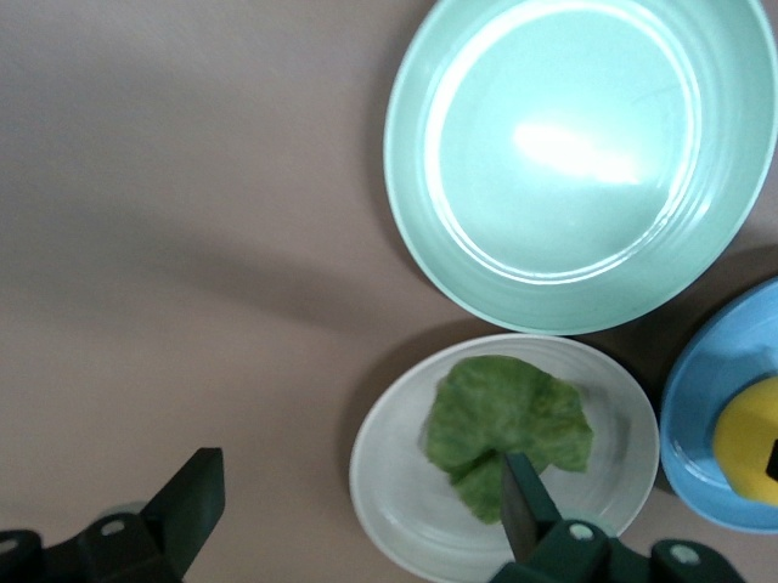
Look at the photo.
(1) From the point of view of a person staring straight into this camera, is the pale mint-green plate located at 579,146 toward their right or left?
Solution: left
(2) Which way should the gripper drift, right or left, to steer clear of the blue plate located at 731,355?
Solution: left
